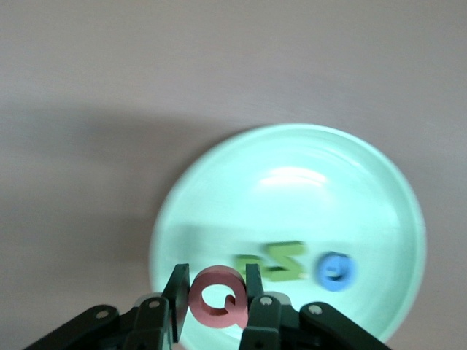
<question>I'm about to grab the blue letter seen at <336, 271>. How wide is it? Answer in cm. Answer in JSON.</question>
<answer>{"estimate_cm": 3.1}</answer>
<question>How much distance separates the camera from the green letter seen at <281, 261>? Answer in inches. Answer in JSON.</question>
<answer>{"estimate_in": 8.5}</answer>
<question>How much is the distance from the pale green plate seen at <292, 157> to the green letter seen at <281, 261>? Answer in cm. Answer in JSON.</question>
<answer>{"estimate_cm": 8.0}</answer>
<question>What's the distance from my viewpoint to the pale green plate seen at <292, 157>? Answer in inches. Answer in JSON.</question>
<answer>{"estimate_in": 8.1}</answer>
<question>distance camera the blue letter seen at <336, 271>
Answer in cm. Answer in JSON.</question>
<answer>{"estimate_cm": 22.2}</answer>
